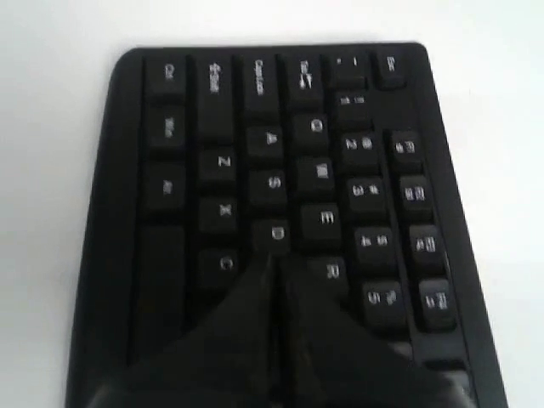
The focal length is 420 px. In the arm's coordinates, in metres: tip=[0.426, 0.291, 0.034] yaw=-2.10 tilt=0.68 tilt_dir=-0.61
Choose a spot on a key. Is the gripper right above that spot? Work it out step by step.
Key: pixel (214, 71)
Spot straight below the gripper: (269, 307)
Error right in the image ≈ -0.024 m
Error up in the image ≈ 0.095 m
Image right, in the arm's axes = (cos(yaw), sin(yaw)) = (cos(-2.10), sin(-2.10)) = (-0.505, -0.863)
Image up, in the arm's axes = (-sin(yaw), cos(yaw)) = (0.863, -0.505)
Move = error right · image right + error up · image up = -0.024 · (-0.505, -0.863) + 0.095 · (0.863, -0.505) = (0.094, -0.027) m
Target = tip + move = (0.426, 0.291) + (0.094, -0.027) = (0.520, 0.264) m
Length of the move = √(0.094² + (-0.027)²) = 0.098 m
Lined up (within 0.02 m)? 0.098 ≥ 0.02, so no
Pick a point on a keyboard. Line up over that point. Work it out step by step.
Keyboard: pixel (304, 152)
Spot straight below the gripper: (269, 307)
Error right in the image ≈ 0.014 m
Error up in the image ≈ 0.060 m
Image right, in the arm's axes = (cos(yaw), sin(yaw)) = (cos(-2.10), sin(-2.10)) = (-0.505, -0.863)
Image up, in the arm's axes = (-sin(yaw), cos(yaw)) = (0.863, -0.505)
Move = error right · image right + error up · image up = 0.014 · (-0.505, -0.863) + 0.060 · (0.863, -0.505) = (0.045, -0.042) m
Target = tip + move = (0.426, 0.291) + (0.045, -0.042) = (0.471, 0.249) m
Length of the move = √(0.045² + (-0.042)²) = 0.062 m
Lined up already (within 0.02 m)? 0.062 ≥ 0.02, so no
